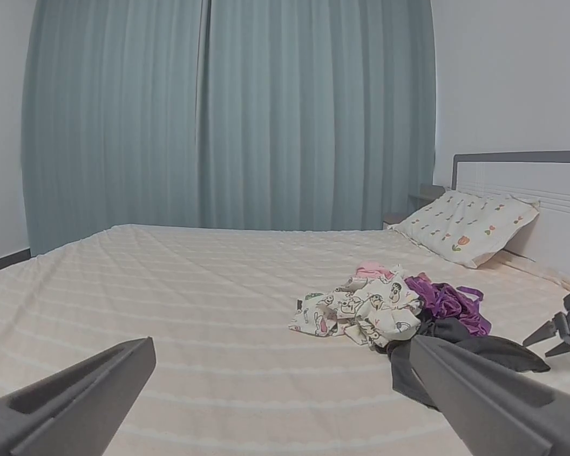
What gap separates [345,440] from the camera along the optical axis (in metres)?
0.336

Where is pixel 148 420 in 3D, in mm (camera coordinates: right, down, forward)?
(-199, 288, 345)

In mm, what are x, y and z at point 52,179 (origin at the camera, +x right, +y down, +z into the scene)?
(-1915, -367, 1870)

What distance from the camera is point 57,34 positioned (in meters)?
1.587

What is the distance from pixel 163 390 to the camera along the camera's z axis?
0.410 m

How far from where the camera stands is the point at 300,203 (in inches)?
73.14

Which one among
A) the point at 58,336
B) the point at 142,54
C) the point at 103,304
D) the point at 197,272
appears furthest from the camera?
the point at 142,54

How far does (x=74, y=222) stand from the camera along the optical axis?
1949 millimetres

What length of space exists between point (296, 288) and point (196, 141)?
1357mm

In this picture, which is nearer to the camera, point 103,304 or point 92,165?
point 103,304

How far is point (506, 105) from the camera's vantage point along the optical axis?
3.371 feet

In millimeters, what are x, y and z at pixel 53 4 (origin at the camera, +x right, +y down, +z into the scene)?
(-2019, -1902, 1515)

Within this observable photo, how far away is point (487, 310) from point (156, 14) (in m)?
2.479

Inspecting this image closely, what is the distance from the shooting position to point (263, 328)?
619mm

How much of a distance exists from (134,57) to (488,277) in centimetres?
242.0

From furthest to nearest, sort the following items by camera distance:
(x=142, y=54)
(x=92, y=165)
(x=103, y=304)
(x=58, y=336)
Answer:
(x=92, y=165)
(x=142, y=54)
(x=103, y=304)
(x=58, y=336)

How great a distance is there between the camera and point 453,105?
1481 mm

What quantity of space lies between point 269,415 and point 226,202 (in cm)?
159.5

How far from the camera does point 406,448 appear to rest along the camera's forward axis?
31.1cm

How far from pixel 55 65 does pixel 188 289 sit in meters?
2.343

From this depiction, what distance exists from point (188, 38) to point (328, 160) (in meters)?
1.302

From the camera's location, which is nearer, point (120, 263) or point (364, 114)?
point (120, 263)

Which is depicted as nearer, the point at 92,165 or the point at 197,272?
the point at 197,272
